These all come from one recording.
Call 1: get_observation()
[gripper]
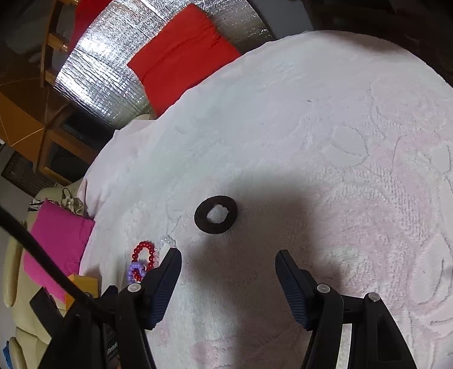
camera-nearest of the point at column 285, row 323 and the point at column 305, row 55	point at column 285, row 323
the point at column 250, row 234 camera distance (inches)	6
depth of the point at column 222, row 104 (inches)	13
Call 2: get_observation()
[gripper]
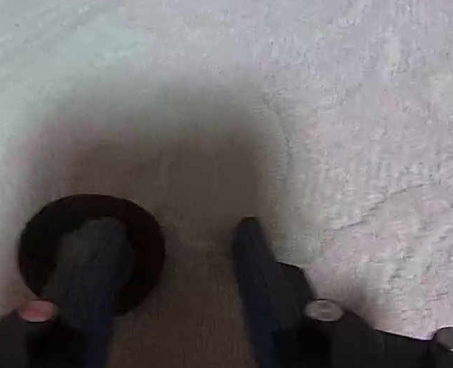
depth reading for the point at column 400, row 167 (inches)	5
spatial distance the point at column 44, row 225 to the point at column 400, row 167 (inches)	4
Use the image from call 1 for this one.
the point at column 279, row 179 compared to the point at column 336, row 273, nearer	point at column 336, row 273
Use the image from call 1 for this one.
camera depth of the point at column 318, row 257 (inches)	5
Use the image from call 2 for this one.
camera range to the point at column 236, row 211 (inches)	5
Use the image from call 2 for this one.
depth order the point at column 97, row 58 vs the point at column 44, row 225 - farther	point at column 97, row 58
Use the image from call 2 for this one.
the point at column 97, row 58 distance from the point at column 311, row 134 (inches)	4
